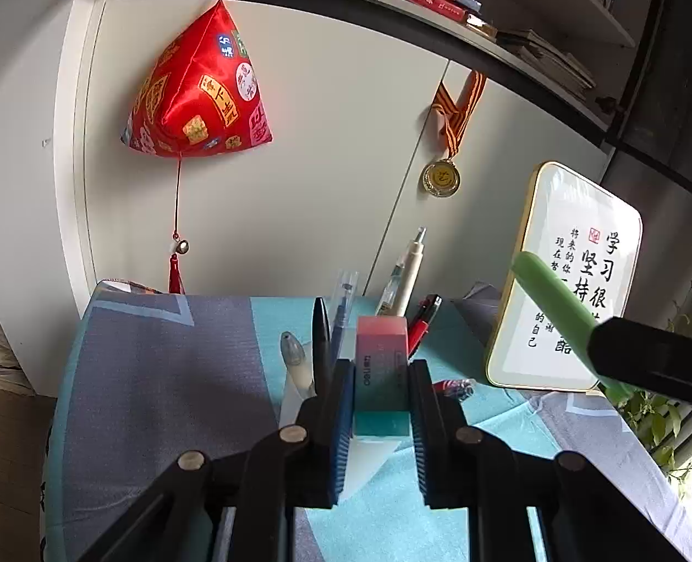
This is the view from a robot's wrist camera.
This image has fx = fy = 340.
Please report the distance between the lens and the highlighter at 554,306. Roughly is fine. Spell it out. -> ninety-eight millimetres
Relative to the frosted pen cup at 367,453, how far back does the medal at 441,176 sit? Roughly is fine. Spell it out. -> three hundred eighty-four millimetres
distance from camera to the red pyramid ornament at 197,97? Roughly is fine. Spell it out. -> two hundred fifty-seven millimetres
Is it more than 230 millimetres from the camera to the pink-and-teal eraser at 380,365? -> nope
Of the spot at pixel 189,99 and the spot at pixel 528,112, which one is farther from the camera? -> the spot at pixel 528,112
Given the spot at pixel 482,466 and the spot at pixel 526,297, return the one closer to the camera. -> the spot at pixel 482,466
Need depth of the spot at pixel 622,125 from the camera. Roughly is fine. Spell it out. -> five hundred fifty-six millimetres
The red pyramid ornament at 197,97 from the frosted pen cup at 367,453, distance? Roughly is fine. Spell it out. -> three hundred fourteen millimetres
